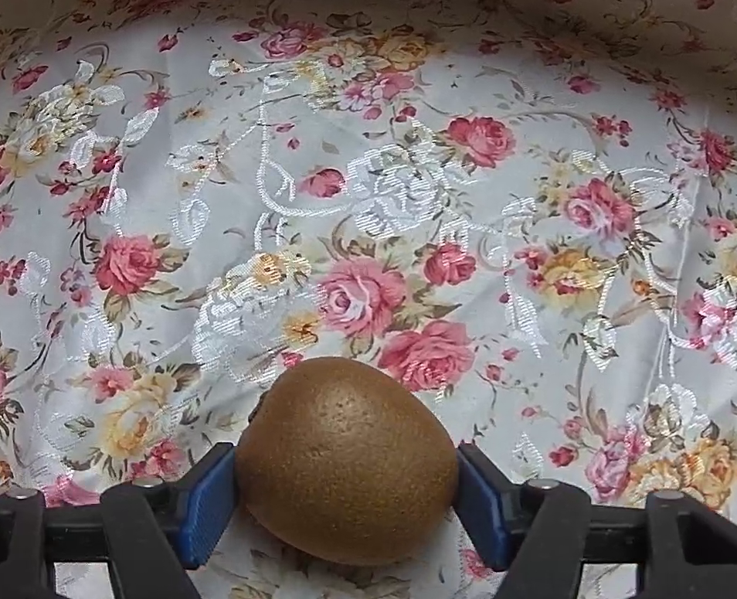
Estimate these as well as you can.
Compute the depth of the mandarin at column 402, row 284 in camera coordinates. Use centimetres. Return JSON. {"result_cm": null}
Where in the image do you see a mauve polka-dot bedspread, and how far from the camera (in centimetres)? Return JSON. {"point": null, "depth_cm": null}
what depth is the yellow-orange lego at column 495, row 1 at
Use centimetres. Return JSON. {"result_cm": null}
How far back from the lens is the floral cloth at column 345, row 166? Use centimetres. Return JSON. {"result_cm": 20.4}
